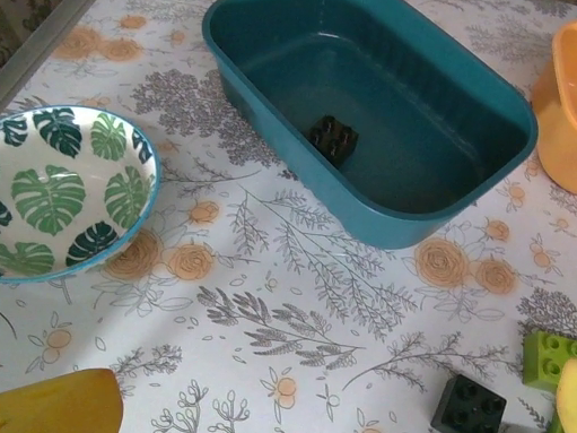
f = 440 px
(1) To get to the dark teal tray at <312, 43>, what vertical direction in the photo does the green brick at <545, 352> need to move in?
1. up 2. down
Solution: 1
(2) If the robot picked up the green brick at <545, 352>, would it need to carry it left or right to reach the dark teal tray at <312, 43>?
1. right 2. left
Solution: 2
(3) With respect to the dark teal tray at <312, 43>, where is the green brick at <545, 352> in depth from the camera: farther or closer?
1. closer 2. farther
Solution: 1
